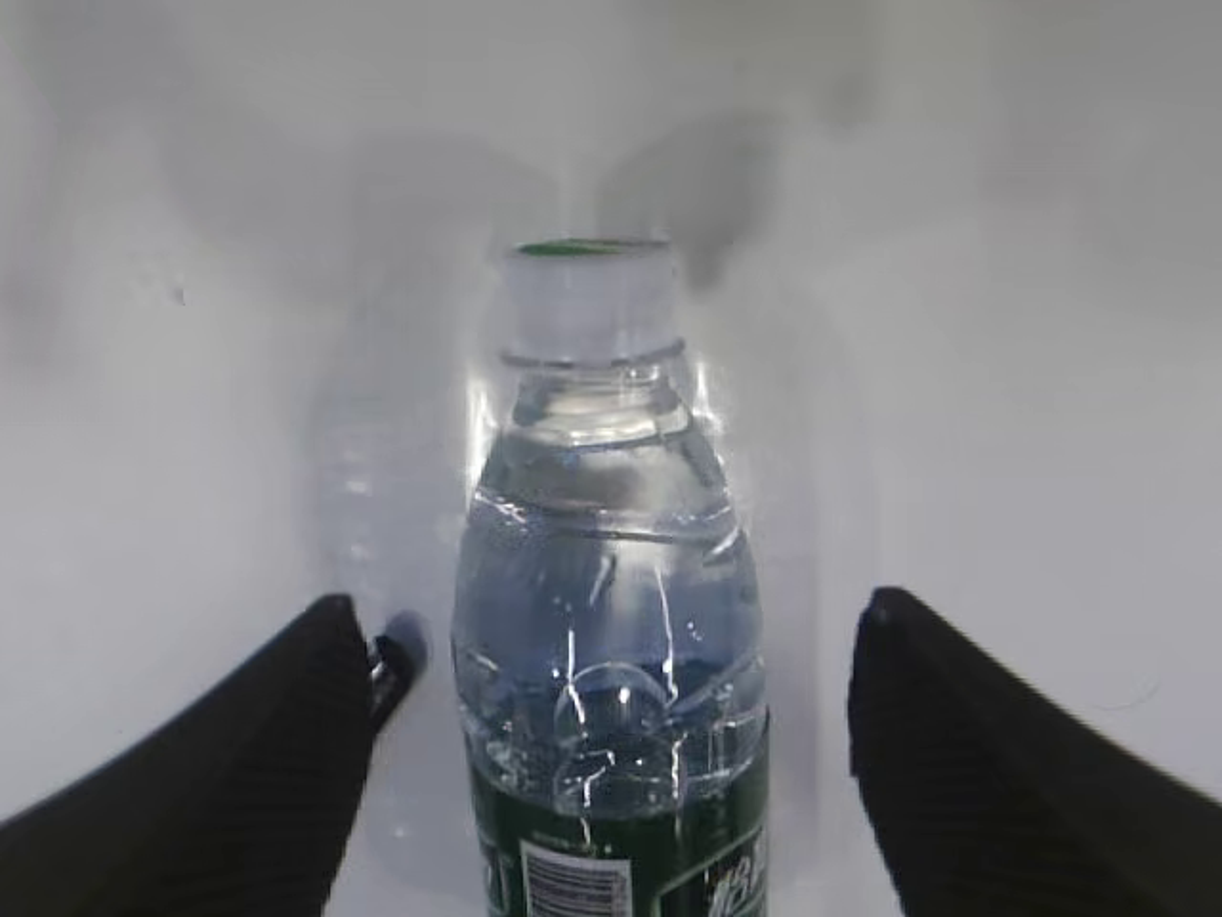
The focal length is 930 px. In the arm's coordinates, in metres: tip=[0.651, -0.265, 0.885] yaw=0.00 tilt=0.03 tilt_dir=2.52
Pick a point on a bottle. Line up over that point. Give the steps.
Bottle: at (608, 667)
Where the gripper would land: (605, 484)
Offset right in the picture ≈ 0.001 m
Offset up in the picture ≈ -0.029 m
Picture right, in the arm's axes = (cos(yaw), sin(yaw)) = (cos(0.00), sin(0.00)) = (1.000, 0.000)
Picture up, in the arm's axes = (-sin(yaw), cos(yaw)) = (0.000, 1.000)
Move = offset right × picture right + offset up × picture up = 0.001 × (1.000, 0.000) + (-0.029) × (0.000, 1.000) = (0.001, -0.029) m
New position = tip + move = (0.651, -0.265) + (0.001, -0.029) = (0.652, -0.294) m
Distance to move = √(0.001² + (-0.029)²) = 0.029 m
Lined up before the move (within 0.02 m)? 0.029 ≥ 0.02, so no
